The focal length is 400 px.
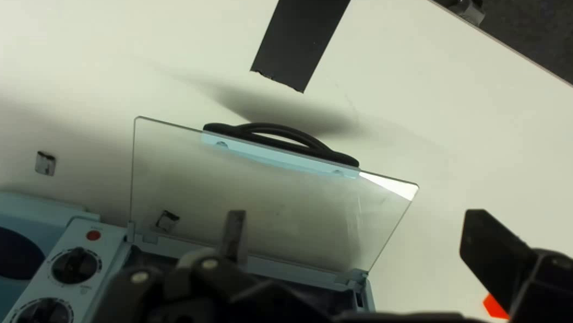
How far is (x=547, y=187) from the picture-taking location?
0.400 meters

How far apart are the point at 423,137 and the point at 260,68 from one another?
162 millimetres

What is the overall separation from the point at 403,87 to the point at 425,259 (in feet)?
0.717

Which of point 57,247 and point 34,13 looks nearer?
point 34,13

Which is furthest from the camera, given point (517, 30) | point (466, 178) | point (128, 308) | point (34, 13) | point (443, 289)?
point (517, 30)

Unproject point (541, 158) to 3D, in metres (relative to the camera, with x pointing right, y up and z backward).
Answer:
(0.238, 0.003, -0.382)

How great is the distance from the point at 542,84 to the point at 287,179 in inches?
9.24

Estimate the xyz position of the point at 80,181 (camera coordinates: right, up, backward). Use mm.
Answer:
(-214, -21, -410)

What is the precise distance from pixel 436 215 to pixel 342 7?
0.237 metres

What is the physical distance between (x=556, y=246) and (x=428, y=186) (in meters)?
0.173

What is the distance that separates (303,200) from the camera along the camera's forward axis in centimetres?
41.2

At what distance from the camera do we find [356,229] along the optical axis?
43.3 centimetres

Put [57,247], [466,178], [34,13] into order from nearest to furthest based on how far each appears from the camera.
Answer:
[34,13]
[57,247]
[466,178]

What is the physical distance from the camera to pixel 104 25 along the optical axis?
321mm

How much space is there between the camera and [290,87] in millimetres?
349

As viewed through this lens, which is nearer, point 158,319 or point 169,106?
point 158,319

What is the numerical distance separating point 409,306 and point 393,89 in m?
0.301

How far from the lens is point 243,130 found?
341mm

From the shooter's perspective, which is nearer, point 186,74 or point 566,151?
point 186,74

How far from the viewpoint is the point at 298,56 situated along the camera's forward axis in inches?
13.10

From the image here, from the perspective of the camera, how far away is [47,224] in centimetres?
38.9

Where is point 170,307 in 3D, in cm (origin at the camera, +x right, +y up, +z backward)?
(-3.2, -4.0, -10.9)

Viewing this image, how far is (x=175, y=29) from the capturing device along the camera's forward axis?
12.68 inches
